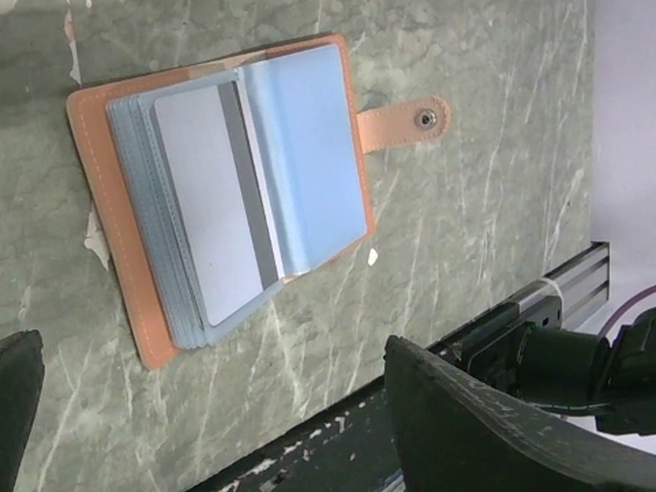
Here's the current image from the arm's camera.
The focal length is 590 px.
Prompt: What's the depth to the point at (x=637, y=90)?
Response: Depth: 68.5 centimetres.

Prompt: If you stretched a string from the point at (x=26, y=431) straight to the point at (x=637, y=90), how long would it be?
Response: roughly 71.3 centimetres

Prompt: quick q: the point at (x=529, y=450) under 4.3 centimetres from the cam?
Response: nope

